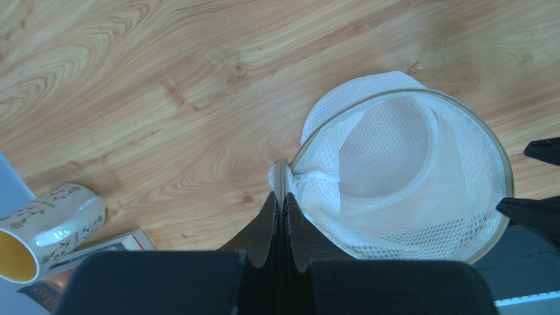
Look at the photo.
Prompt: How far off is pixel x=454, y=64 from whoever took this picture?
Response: 298 millimetres.

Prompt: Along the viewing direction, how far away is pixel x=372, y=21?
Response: 296 millimetres.

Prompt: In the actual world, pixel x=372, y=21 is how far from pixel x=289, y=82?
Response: 109 millimetres.

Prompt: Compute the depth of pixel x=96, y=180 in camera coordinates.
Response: 431 millimetres.

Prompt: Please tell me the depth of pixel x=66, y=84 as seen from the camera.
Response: 379 millimetres.

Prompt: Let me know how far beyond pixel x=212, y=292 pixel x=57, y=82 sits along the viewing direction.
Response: 349 millimetres.

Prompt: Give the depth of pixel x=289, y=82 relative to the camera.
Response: 333 millimetres.

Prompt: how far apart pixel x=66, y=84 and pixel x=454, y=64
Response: 481 millimetres.

